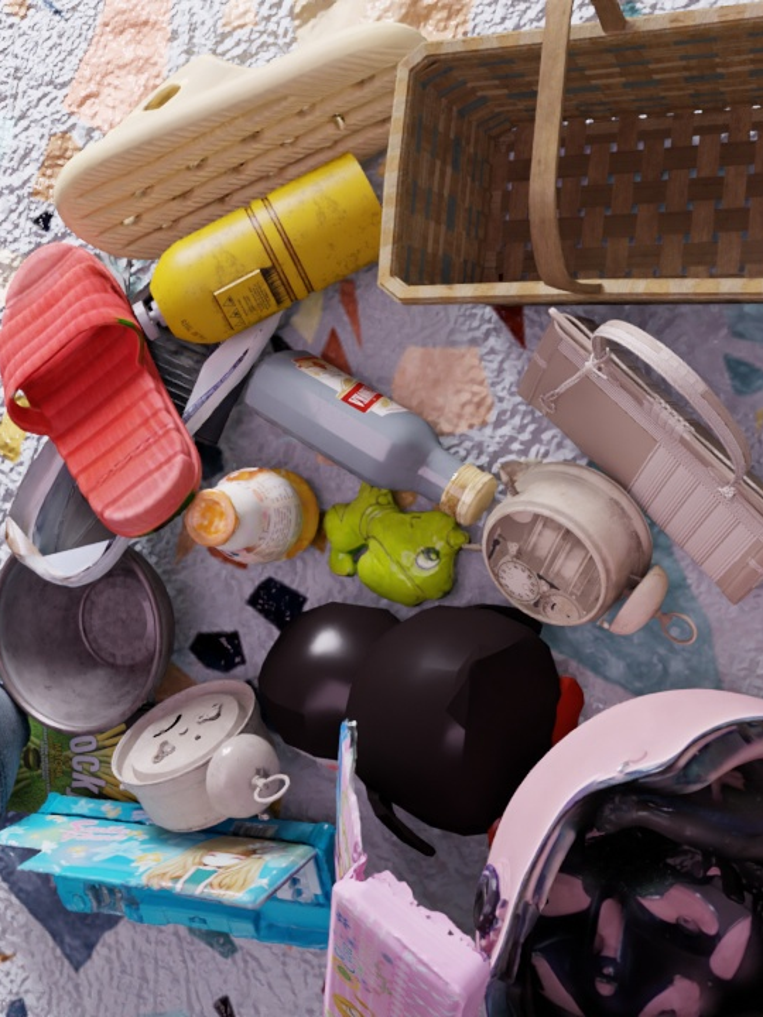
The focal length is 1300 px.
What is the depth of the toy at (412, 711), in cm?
78.1
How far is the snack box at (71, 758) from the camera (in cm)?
95.6
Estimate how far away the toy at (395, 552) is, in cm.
83.0
